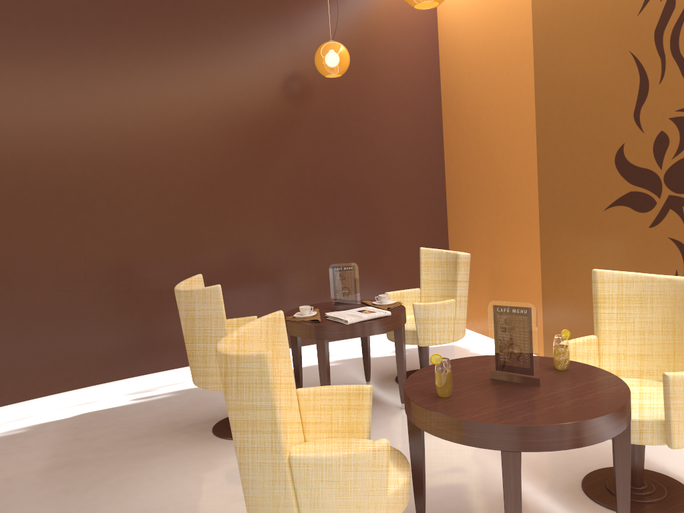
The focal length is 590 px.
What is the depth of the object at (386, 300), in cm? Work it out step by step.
Opposite edges: (372, 301), (398, 302)
Actual size: about 19.0 cm
Size in the image = sqrt((398 - 372)^2 + (302 - 301)^2) = 26 px
Distance = focal length * actual size / size in the image = 590 * 19.0 / 26 = 431.2 cm
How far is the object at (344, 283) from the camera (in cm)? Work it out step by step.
Opposite edges: (343, 263), (347, 308)
Actual size: about 32.5 cm
Size in the image = sqrt((347 - 343)^2 + (308 - 263)^2) = 45 px
Distance = focal length * actual size / size in the image = 590 * 32.5 / 45 = 426.1 cm
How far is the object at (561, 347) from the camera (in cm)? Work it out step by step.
Opposite edges: (563, 329), (561, 370)
Actual size: about 17.6 cm
Size in the image = sqrt((563 - 561)^2 + (370 - 329)^2) = 41 px
Distance = focal length * actual size / size in the image = 590 * 17.6 / 41 = 253.3 cm
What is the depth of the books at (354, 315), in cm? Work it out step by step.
Opposite edges: (329, 319), (388, 310)
Actual size: about 39.9 cm
Size in the image = sqrt((388 - 329)^2 + (319 - 310)^2) = 60 px
Distance = focal length * actual size / size in the image = 590 * 39.9 / 60 = 392.4 cm
